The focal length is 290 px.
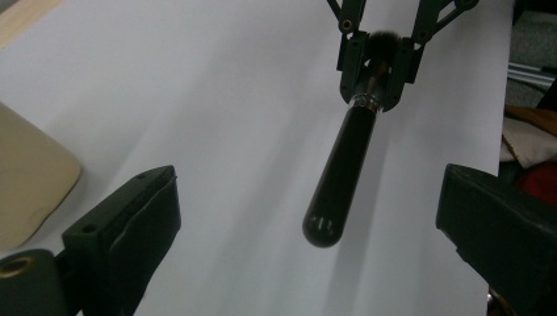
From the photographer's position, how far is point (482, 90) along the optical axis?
25.5 cm

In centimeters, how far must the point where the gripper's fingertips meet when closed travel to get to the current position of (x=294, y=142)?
12.6

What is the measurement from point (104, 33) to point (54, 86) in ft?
0.271

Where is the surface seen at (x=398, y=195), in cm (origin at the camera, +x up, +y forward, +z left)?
(-2.8, 21.1, -8.9)

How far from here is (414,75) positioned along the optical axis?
168mm

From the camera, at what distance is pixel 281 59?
286 mm

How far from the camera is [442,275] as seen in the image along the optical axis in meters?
0.183

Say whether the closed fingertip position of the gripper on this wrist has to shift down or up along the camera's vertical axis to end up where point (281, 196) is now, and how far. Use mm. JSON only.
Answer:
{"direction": "down", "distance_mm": 22}

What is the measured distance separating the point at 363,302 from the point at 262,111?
0.549ft

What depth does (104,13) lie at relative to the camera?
0.337 metres

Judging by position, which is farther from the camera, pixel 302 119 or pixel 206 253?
pixel 302 119

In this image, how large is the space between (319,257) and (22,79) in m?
0.338

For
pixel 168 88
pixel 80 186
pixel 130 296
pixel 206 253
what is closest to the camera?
pixel 130 296

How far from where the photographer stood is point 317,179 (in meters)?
0.220

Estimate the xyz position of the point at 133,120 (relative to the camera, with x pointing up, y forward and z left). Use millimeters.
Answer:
(34, 257, 132)

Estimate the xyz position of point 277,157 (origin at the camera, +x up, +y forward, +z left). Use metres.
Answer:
(0.001, 0.231, 0.001)

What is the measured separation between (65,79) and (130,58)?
0.221ft

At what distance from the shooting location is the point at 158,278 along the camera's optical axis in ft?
0.623

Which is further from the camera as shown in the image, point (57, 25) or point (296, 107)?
point (57, 25)

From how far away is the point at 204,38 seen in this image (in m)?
0.307

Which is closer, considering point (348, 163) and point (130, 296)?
point (130, 296)

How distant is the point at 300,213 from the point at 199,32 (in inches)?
9.12

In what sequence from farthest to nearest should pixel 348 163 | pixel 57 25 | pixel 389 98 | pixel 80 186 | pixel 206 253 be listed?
pixel 57 25 → pixel 80 186 → pixel 206 253 → pixel 389 98 → pixel 348 163

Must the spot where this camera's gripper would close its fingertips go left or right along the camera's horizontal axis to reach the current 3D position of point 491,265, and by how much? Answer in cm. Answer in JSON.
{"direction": "right", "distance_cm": 4.6}

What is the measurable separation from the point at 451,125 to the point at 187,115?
0.749 ft

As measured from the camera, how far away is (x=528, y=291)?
0.211 feet

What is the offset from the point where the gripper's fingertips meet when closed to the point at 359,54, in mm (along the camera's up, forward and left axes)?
(68, 53, -37)
